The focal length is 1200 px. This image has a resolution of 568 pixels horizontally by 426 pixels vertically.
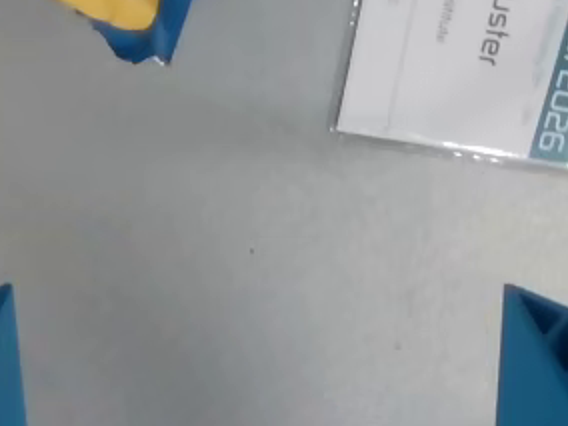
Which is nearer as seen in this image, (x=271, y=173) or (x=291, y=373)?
(x=271, y=173)

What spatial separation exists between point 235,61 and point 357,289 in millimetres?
82

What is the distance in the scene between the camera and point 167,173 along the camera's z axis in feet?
1.196

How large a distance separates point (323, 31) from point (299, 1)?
0.036 ft

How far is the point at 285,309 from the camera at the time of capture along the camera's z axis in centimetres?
38.2

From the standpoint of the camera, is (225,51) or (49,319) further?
(49,319)

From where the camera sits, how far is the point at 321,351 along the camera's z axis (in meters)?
0.387

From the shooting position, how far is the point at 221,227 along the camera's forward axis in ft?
1.218

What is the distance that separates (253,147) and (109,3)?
0.067 meters

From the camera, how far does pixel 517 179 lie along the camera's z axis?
369mm

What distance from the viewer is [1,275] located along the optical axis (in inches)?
14.74

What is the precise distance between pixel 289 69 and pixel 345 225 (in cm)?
5.2

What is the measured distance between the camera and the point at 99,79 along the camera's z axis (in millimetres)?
354

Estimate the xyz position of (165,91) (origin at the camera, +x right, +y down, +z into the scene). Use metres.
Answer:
(-0.035, -0.036, 0.356)

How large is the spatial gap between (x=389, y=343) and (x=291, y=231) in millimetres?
50

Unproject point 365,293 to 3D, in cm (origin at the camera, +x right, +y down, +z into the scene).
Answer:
(2.6, 2.5, 38.0)

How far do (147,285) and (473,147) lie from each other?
0.109 metres

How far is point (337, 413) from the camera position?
395mm

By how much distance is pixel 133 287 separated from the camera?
0.377m

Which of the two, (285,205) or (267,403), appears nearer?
(285,205)

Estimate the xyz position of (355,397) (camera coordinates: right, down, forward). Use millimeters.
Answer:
(23, 60, 394)
